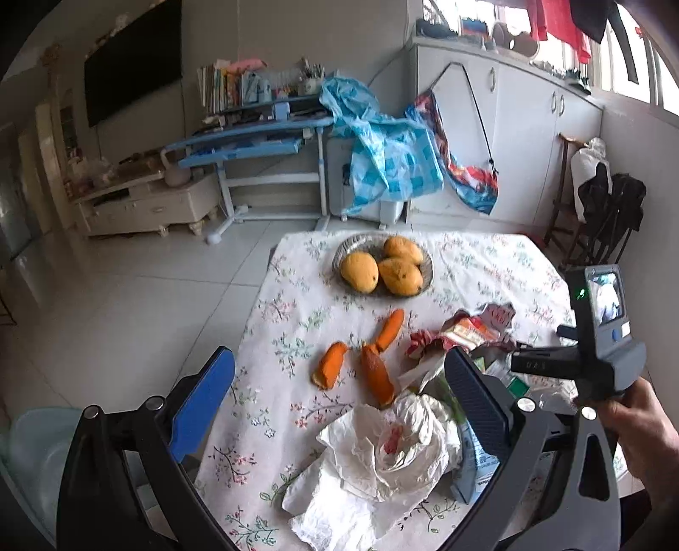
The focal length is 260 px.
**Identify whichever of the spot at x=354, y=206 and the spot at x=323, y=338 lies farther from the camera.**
The spot at x=354, y=206

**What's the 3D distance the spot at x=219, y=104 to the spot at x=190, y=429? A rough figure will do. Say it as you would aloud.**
One hundred fifty-one centimetres

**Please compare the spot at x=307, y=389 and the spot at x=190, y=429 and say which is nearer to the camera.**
The spot at x=190, y=429

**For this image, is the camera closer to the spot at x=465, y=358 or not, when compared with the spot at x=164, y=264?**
Yes

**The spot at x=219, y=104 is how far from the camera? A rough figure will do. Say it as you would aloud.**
One hundred seven centimetres

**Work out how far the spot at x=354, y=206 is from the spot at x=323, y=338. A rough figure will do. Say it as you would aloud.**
Eighty-three centimetres

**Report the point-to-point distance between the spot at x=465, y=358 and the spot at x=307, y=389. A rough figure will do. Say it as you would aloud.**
Nineteen centimetres

